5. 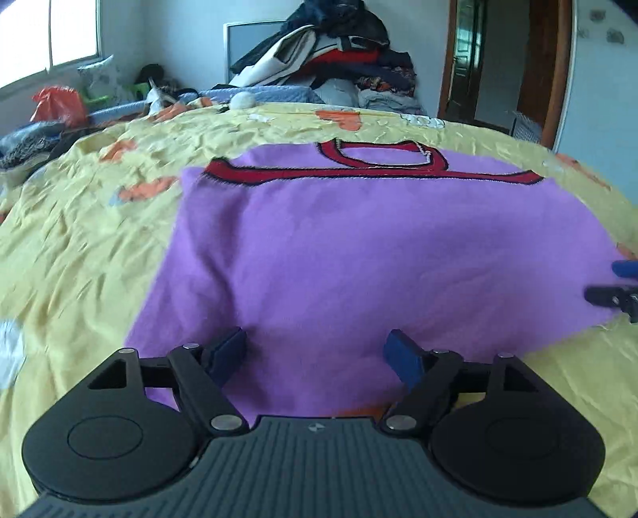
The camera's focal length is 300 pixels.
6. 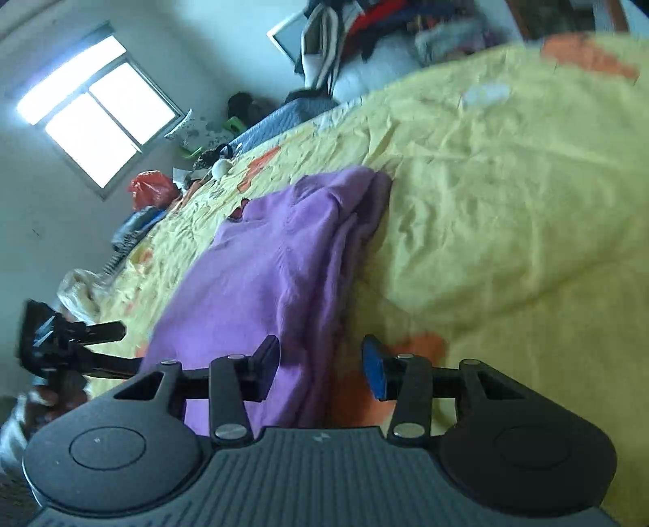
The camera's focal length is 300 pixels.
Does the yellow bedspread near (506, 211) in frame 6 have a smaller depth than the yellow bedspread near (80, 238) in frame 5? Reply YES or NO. YES
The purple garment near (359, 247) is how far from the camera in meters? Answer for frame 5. 0.206
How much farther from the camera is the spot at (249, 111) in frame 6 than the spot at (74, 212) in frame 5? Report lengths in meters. 2.238
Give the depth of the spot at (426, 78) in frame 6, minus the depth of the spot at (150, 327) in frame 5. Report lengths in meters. 0.202
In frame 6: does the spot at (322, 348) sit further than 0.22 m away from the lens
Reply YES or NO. NO
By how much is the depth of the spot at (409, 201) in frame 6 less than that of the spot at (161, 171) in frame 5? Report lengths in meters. 0.109
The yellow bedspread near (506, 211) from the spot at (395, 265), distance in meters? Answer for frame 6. 0.075
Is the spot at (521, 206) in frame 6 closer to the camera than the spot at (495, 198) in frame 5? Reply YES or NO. YES
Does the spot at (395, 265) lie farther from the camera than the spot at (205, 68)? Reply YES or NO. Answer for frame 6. NO
